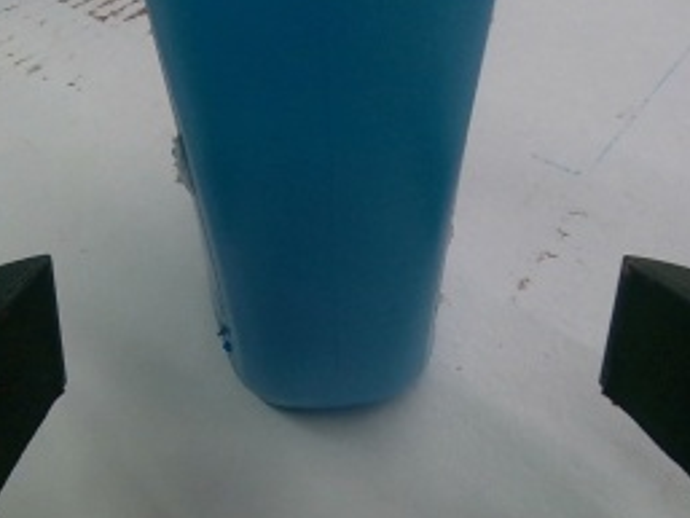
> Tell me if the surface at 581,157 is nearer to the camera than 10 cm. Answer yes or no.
no
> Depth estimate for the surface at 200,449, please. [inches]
roughly 4.7 in
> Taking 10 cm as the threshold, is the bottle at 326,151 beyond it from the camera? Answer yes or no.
no
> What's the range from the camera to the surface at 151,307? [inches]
roughly 5.6 in
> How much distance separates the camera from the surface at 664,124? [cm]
roughly 18.7 cm
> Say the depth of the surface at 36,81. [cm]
roughly 21.0 cm
